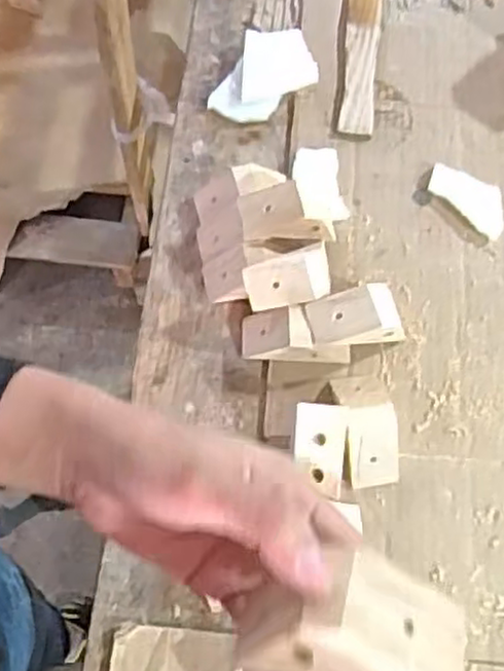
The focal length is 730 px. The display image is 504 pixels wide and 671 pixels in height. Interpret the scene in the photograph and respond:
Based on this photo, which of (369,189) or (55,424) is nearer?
(55,424)

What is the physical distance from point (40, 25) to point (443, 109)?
119.4 centimetres

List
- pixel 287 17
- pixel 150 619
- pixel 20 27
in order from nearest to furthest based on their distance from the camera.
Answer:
1. pixel 150 619
2. pixel 287 17
3. pixel 20 27

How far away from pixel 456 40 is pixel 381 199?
0.618 ft

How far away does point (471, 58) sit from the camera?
0.685 m

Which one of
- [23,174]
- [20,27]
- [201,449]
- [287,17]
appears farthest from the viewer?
[20,27]

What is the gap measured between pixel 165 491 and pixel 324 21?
556 mm

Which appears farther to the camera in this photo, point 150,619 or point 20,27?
point 20,27

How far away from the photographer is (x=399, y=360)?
1.933ft

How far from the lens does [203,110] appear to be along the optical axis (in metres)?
0.673

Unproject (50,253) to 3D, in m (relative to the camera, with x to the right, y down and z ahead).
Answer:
(-0.395, -0.162, 1.399)

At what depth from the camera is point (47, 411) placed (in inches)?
12.43

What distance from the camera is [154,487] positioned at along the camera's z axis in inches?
10.94

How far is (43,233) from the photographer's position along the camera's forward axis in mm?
1390

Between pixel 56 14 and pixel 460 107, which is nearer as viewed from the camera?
pixel 460 107

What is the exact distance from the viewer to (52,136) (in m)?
1.382

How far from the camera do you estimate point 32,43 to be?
5.160 feet

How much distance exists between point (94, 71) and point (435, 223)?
1.145 metres

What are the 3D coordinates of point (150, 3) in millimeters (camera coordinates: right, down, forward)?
(-228, -740, 1596)

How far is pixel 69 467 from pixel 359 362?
1.049ft

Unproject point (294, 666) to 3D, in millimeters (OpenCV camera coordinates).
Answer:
(14, 118, 268)

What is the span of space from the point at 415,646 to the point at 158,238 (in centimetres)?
43.1

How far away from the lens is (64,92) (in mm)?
1486
